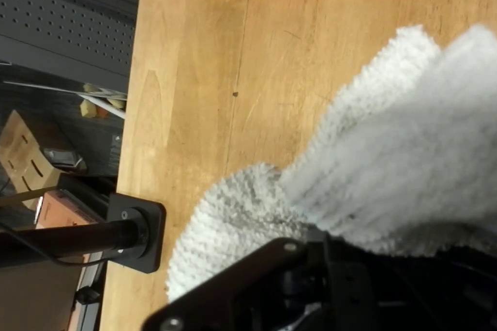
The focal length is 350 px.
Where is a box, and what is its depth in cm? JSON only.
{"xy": [35, 153], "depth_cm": 178.9}
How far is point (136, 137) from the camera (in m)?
0.411
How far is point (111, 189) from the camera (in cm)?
122.9
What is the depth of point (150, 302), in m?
0.394
